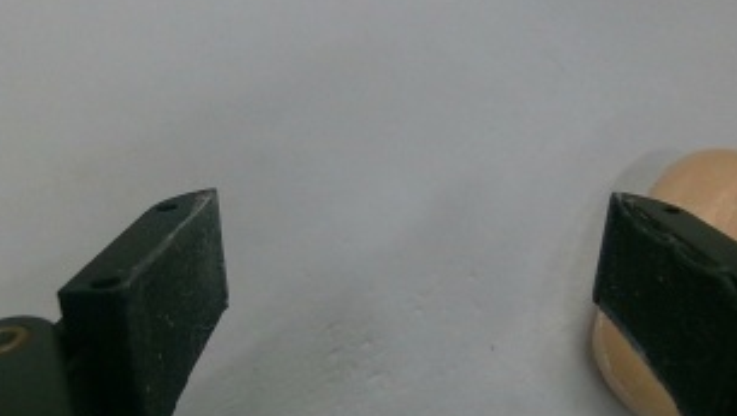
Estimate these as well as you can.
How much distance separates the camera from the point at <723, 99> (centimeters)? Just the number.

19.7

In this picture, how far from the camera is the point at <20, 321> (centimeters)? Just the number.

7.2

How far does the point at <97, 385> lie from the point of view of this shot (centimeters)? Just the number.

7.2

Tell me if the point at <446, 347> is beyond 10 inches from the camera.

Nope

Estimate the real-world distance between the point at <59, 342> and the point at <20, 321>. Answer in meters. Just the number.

0.008

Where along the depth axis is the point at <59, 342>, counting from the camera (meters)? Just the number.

0.069

